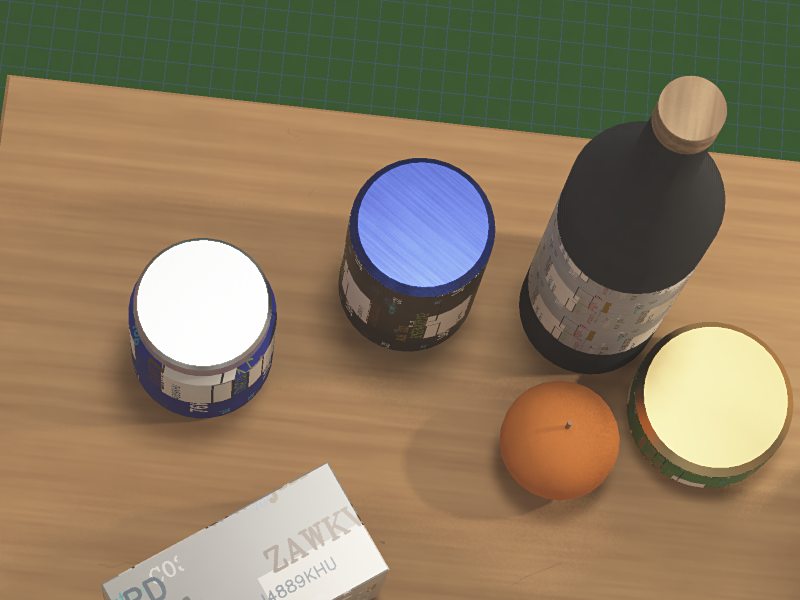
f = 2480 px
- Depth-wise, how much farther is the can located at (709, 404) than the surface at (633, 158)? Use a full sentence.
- The can located at (709, 404) is farther from the camera than the surface at (633, 158) by 0.18 m.
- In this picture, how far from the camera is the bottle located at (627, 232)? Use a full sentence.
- The distance from the camera to the bottle located at (627, 232) is 1.15 m.
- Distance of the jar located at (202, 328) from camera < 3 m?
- Yes.
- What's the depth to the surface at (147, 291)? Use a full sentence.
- The surface at (147, 291) has a depth from the camera of 1.24 m.
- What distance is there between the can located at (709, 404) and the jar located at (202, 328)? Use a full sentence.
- A straight line from the can located at (709, 404) to the jar located at (202, 328) would be 0.27 m long.
